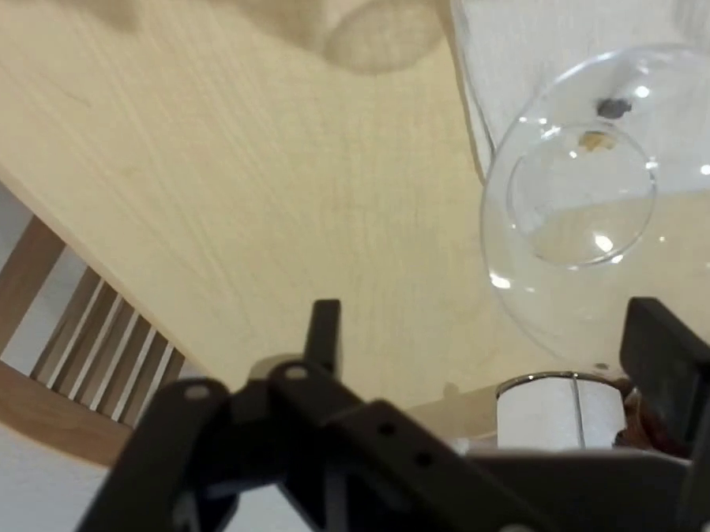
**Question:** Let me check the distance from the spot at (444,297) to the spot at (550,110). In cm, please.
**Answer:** 26.9

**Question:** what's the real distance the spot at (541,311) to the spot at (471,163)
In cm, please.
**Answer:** 24.4

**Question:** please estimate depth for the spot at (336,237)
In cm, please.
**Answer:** 50.3

